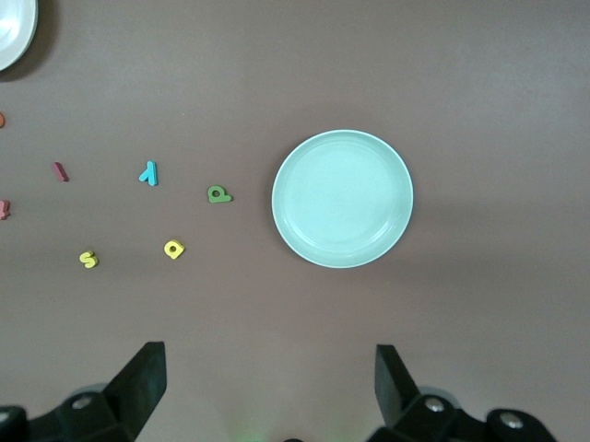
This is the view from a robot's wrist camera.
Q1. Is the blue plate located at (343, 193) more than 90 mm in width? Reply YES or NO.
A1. YES

